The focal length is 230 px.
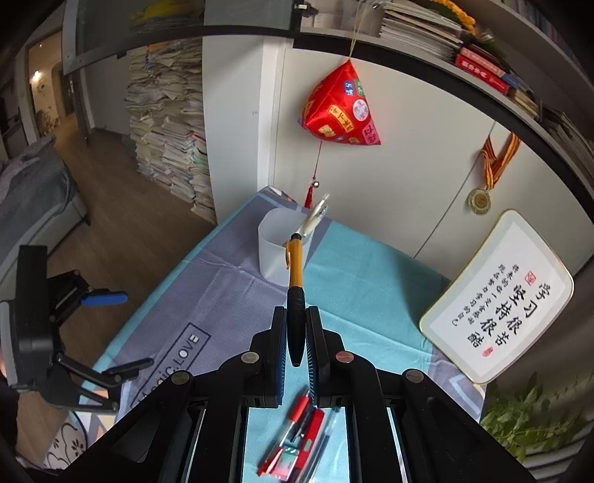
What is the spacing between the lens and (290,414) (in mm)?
230

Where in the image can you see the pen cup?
(278, 243)

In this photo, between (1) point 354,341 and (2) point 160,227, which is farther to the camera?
(2) point 160,227

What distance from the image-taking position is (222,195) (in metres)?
0.839

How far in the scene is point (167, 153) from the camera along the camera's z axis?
992 millimetres

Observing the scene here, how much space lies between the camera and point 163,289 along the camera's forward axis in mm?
313

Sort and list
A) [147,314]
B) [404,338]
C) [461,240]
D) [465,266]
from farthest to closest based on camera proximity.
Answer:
[461,240] → [404,338] → [147,314] → [465,266]

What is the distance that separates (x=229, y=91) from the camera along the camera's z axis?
1.645ft

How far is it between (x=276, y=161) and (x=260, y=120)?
163mm

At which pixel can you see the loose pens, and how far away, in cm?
(297, 434), 21.3 cm

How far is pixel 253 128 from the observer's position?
559 mm

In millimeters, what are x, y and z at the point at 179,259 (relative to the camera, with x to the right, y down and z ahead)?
(-532, 26, 959)

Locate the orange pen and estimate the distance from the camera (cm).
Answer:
(295, 263), 14.5 cm

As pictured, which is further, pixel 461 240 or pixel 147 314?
pixel 461 240

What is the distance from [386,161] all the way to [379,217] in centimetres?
17.6

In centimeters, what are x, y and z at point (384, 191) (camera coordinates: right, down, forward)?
(23.8, -16.5, 56.2)

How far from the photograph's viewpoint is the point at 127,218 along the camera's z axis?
107.7 centimetres

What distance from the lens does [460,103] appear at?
0.306 m

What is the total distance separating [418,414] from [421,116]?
1.764 ft

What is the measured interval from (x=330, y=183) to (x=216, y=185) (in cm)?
45.2
